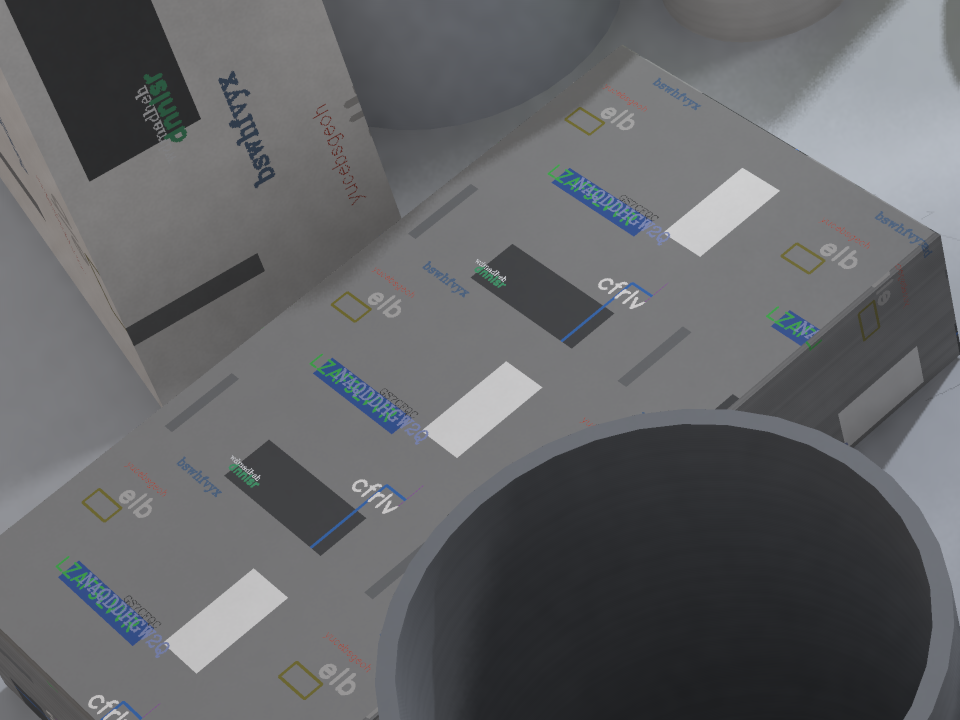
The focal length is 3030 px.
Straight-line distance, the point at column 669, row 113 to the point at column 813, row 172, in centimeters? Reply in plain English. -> distance from the point at column 669, row 113 to the point at column 813, row 172 is roughly 3.6 cm
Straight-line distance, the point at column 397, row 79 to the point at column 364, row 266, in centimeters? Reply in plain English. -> distance from the point at column 397, row 79 to the point at column 364, row 266 is roughly 7.9 cm
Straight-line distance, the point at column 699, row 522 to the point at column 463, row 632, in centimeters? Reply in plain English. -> distance from the point at column 699, row 522 to the point at column 463, row 632 is roughly 4.2 cm
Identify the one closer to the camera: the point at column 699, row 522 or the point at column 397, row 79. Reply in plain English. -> Comparing the point at column 699, row 522 and the point at column 397, row 79, the smaller distance from the camera belongs to the point at column 699, row 522.
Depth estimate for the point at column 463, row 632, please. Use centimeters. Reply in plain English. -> The point at column 463, row 632 lies at roughly 46.5 cm from the camera.
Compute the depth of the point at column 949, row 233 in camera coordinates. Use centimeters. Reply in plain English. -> The z-distance from the camera to the point at column 949, row 233 is 62.4 cm.
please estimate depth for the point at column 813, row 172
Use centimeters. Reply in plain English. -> The camera sees the point at column 813, row 172 at a depth of 59.4 cm.
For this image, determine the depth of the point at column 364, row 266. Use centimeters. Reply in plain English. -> The distance between the lens and the point at column 364, row 266 is 60.6 cm.
